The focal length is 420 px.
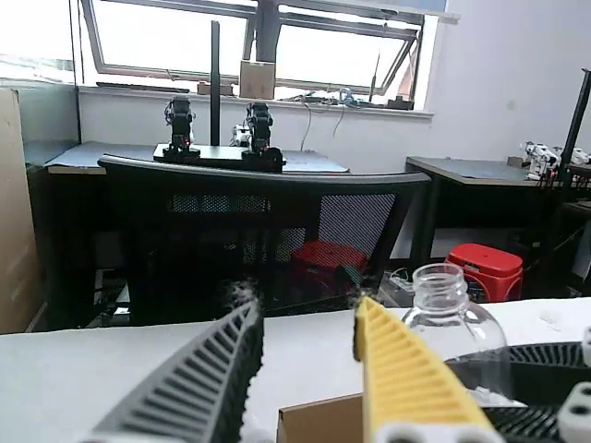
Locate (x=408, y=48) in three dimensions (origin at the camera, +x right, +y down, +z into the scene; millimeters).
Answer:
(682, -1061, 2548)

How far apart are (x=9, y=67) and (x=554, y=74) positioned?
2.926 meters

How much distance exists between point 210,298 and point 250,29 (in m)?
2.028

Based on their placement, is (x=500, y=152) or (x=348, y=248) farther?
(x=500, y=152)

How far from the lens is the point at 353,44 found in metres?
2.493

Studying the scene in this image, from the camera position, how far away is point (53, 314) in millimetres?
1702

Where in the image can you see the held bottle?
(450,309)

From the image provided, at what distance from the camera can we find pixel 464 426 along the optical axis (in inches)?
3.25

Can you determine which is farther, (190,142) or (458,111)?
(458,111)

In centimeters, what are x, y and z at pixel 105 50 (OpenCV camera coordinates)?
(-102.5, -92.5, 224.4)

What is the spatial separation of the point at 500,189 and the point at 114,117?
91.15 inches

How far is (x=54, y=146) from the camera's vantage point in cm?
187.8

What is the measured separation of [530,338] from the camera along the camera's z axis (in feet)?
1.900

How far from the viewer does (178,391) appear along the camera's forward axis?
0.087 metres

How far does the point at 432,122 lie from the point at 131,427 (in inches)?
109.59

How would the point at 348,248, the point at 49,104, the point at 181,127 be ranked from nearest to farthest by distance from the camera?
the point at 348,248 → the point at 181,127 → the point at 49,104

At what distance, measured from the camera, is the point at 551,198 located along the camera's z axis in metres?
2.400

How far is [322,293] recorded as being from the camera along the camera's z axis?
77.1 cm
